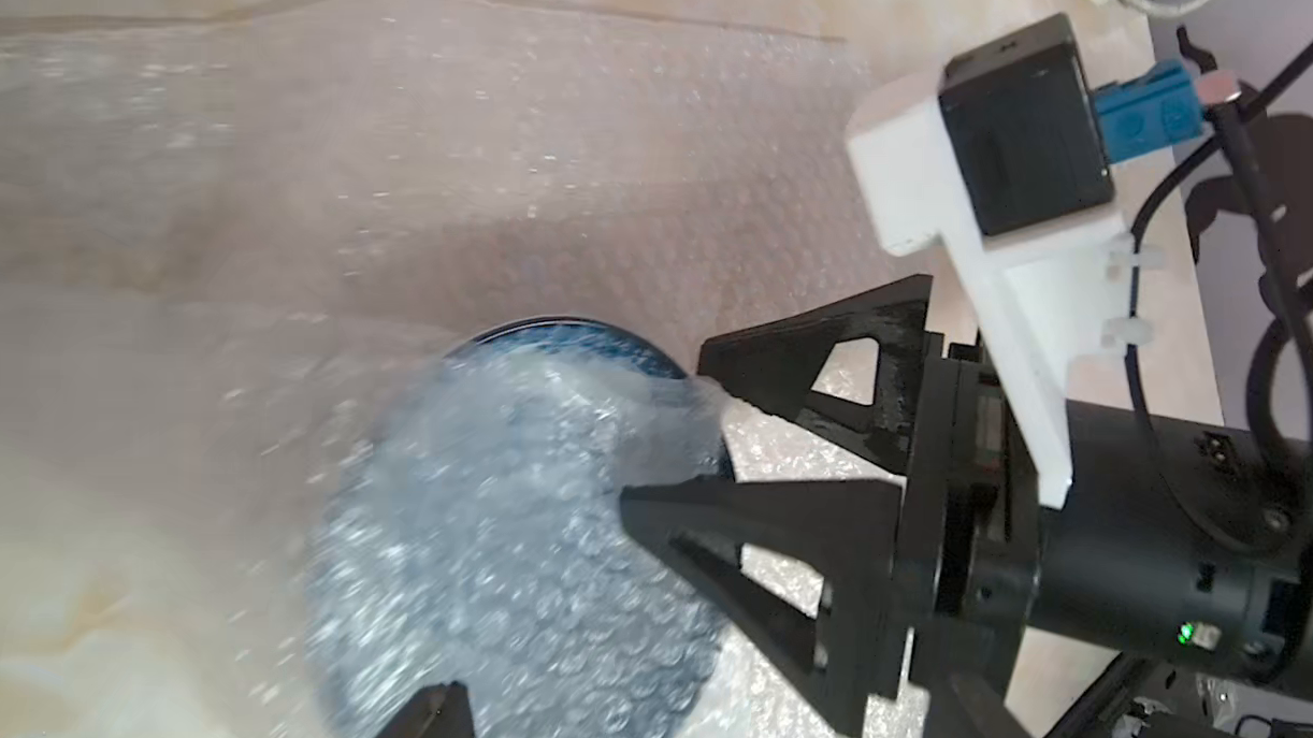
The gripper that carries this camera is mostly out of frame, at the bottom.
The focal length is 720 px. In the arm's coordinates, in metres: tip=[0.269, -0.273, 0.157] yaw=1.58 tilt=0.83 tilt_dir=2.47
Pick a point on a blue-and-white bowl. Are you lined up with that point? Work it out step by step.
Blue-and-white bowl: at (521, 593)
Where the gripper would land if lowered straight down: (471, 602)
Error right in the picture ≈ 0.012 m
Error up in the picture ≈ 0.001 m
Picture right, in the arm's axes = (cos(yaw), sin(yaw)) = (cos(1.58), sin(1.58)) = (-0.009, 1.000)
Picture up, in the arm's axes = (-sin(yaw), cos(yaw)) = (-1.000, -0.009)
Move = error right × picture right + error up × picture up = 0.012 × (-0.009, 1.000) + 0.001 × (-1.000, -0.009) = (-0.001, 0.012) m
New position = tip + move = (0.269, -0.273) + (-0.001, 0.012) = (0.268, -0.261) m
Length of the move = √((-0.001)² + 0.012²) = 0.012 m
Lined up (within 0.02 m)? 0.012 < 0.02, so yes
